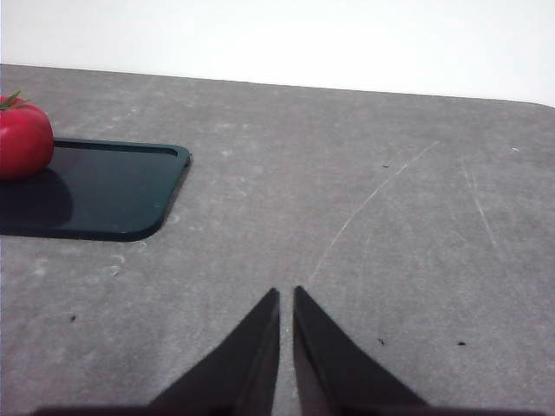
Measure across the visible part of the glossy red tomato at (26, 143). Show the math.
True span: about 6.8 cm
Edges: (26, 102), (26, 176)
Apparent span = 176 - 102 = 74 px
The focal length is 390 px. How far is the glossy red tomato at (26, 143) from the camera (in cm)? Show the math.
Depth = focal length * true span / apparent span = 390 * 6.8 / 74 = 35.8 cm
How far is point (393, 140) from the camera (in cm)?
52.4
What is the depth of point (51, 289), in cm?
26.6
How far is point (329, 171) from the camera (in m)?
0.439
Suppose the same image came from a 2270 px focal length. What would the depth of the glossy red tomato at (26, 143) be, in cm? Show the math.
Depth = focal length * true span / apparent span = 2270 * 6.8 / 74 = 208.6 cm
